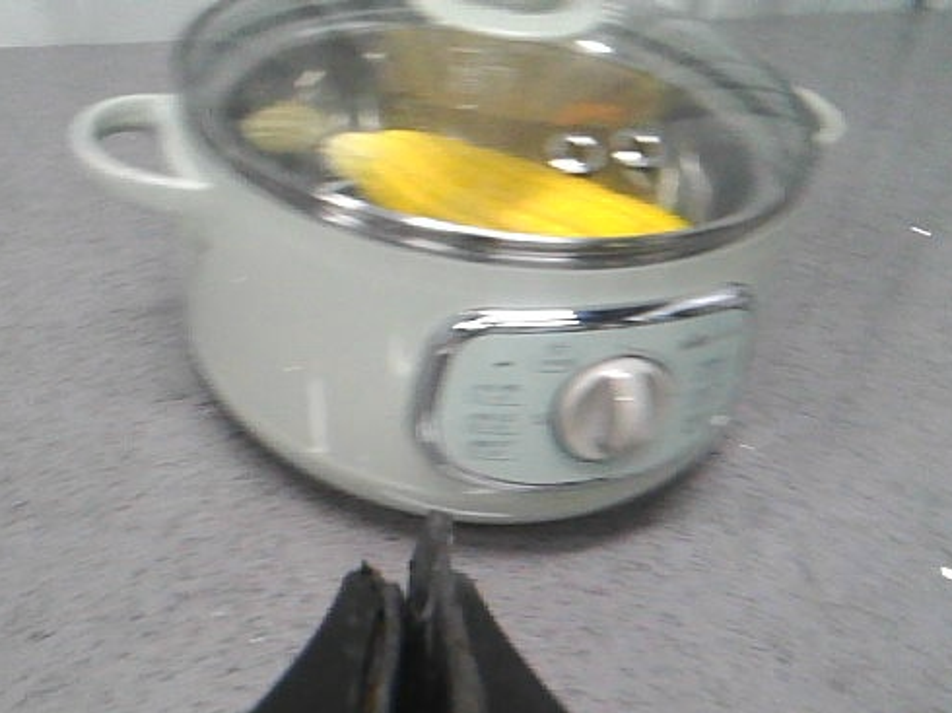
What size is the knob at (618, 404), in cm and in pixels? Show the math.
True size ≈ 4.0 cm
Opposite edges: (559, 434), (668, 380)
Apparent size = √((668 − 559)² + (434 − 380)²) = 122 px
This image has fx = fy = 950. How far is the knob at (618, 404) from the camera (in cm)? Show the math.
Distance = focal length × true size ÷ apparent size = 950 × 4.0 ÷ 122 = 31.1 cm
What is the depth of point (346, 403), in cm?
32.5
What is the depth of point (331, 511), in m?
0.378
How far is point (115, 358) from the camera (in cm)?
43.6
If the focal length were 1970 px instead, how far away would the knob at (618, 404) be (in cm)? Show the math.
Distance = focal length × true size ÷ apparent size = 1970 × 4.0 ÷ 122 = 64.6 cm
